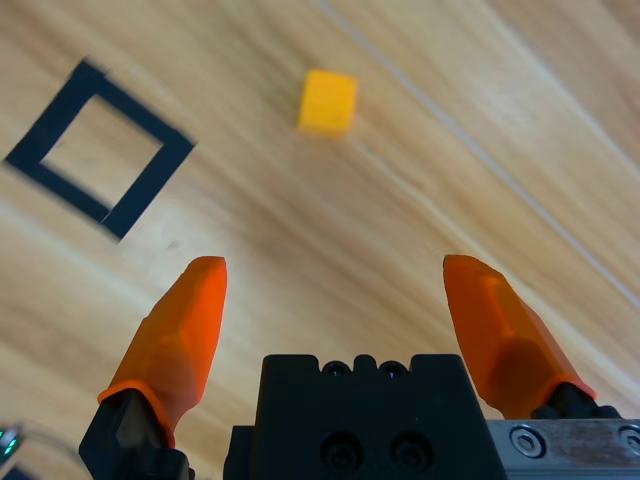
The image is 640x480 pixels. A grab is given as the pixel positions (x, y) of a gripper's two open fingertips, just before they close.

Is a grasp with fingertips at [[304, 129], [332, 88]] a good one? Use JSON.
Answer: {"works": false, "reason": "too_narrow"}

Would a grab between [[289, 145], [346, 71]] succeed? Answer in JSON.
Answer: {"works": true}

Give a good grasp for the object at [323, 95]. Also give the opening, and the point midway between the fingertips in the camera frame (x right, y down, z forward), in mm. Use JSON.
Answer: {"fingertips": [[284, 103], [356, 115]], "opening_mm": 61, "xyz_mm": [1, -114, 321]}

